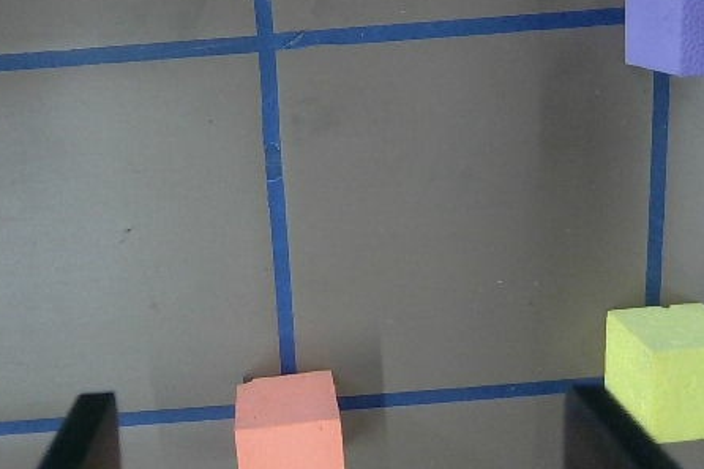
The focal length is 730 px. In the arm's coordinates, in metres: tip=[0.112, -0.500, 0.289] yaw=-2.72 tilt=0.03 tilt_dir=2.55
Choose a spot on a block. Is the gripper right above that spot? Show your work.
Block: at (681, 365)
Where the gripper would land: (295, 170)
Error right in the picture ~ 0.215 m
Error up in the picture ~ -0.109 m
Picture right, in the arm's axes = (cos(yaw), sin(yaw)) = (cos(-2.72), sin(-2.72)) = (-0.912, -0.409)
Picture up, in the arm's axes = (-sin(yaw), cos(yaw)) = (0.409, -0.912)
Move = error right * picture right + error up * picture up = 0.215 * (-0.912, -0.409) + (-0.109) * (0.409, -0.912) = (-0.241, 0.011) m
Target = tip + move = (0.112, -0.500) + (-0.241, 0.011) = (-0.129, -0.489) m
Length of the move = sqrt((-0.241)**2 + 0.011**2) = 0.241 m
Lined up (within 0.02 m)? 0.241 >= 0.02, so no
